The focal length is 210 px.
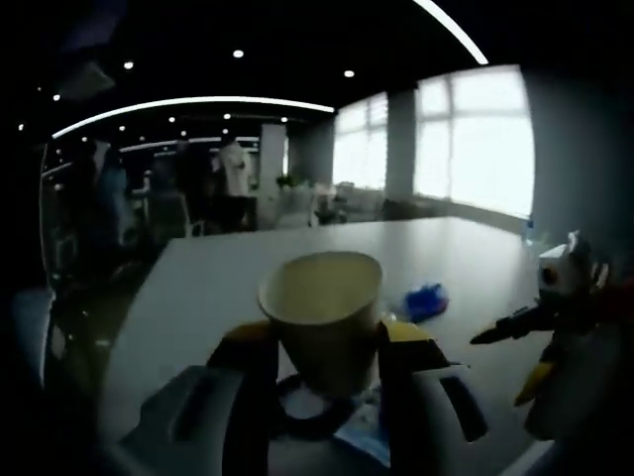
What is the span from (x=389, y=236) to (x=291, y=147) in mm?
5753

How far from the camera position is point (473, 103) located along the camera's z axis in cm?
171.0

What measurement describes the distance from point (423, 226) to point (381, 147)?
2385 millimetres

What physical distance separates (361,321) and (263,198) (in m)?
2.971

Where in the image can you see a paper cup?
[322, 312]

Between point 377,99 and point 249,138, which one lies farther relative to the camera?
point 249,138

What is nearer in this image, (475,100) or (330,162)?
(475,100)

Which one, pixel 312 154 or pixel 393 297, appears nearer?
pixel 393 297

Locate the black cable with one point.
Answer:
[307, 412]

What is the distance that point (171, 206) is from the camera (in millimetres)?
1736

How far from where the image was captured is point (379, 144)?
10.791 ft

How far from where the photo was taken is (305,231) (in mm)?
1088

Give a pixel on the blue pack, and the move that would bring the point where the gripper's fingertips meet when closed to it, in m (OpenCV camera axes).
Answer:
[426,300], offset (0.239, 0.108, 0.310)

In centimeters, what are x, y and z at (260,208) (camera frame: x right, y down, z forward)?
(-91.7, -34.2, 285.1)

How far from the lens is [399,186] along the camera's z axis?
9.886 feet

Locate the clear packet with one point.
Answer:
(362, 426)

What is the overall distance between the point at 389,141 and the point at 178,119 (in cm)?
463.4

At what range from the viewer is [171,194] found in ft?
5.642

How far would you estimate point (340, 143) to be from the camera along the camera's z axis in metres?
4.284

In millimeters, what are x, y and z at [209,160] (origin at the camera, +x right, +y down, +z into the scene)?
(-1408, -885, 2174)

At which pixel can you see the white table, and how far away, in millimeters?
(228, 278), 544 millimeters

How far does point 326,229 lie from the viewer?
1144 millimetres
